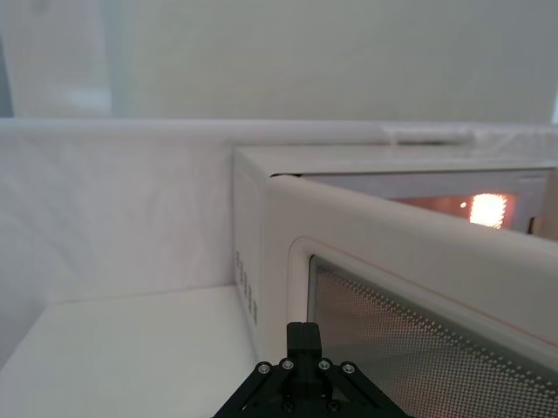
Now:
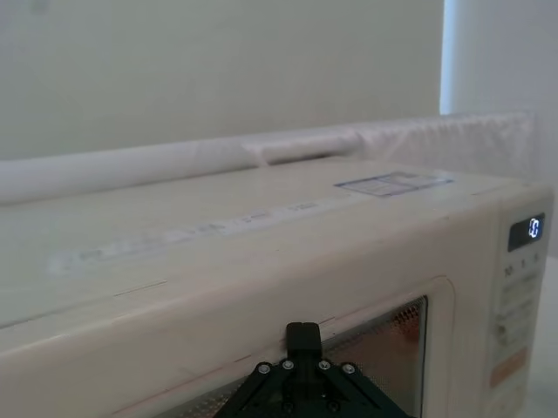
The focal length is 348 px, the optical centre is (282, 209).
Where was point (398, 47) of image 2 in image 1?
[518, 61]
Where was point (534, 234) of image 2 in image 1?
out of view
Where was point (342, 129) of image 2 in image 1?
[457, 125]
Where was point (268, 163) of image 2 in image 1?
[397, 143]
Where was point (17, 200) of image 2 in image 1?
[246, 144]
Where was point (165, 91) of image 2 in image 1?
[328, 86]
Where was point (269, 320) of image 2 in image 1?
[423, 198]
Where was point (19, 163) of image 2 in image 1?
[249, 122]
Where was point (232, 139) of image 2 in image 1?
[374, 123]
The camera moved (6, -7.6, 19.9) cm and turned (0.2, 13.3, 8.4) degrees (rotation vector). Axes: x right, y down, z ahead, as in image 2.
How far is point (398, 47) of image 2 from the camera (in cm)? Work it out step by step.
Same point in image 1: (518, 61)
Lens distortion: small
Corrected for the turn = (518, 61) rotated by (-0.2, -13.3, -8.4) degrees = (394, 55)
Shift in y = 55 - 47 = 8 px, too small to triangulate
Estimated depth: about 70.6 cm
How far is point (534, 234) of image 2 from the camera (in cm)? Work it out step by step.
Same point in image 1: out of view, so can't triangulate
Estimated depth: about 27.8 cm
